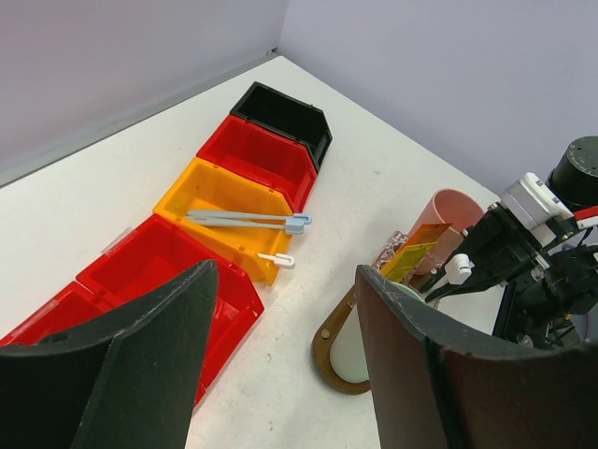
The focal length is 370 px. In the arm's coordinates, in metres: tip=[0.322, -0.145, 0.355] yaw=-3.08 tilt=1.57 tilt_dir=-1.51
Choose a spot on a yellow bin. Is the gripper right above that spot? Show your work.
Yellow bin: at (206, 186)
Going straight down, the gripper lands at: (210, 432)
Offset right in the image ~ -0.062 m
Offset up in the image ~ 0.324 m
Image right, in the arm's axes = (cos(yaw), sin(yaw)) = (cos(-3.08), sin(-3.08)) = (-0.998, -0.062)
Image up, in the arm's axes = (-sin(yaw), cos(yaw)) = (0.062, -0.998)
Move = offset right * image right + offset up * image up = -0.062 * (-0.998, -0.062) + 0.324 * (0.062, -0.998) = (0.082, -0.320) m
Target = tip + move = (0.322, -0.145) + (0.082, -0.320) = (0.404, -0.465) m
Length of the move = sqrt(0.082**2 + (-0.320)**2) = 0.330 m
Lined up (within 0.02 m)? 0.330 >= 0.02, so no
